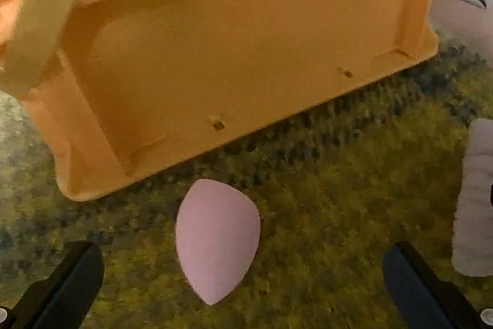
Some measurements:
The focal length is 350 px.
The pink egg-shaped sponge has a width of 0.036 meters.
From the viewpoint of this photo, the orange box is 0.165 meters away.
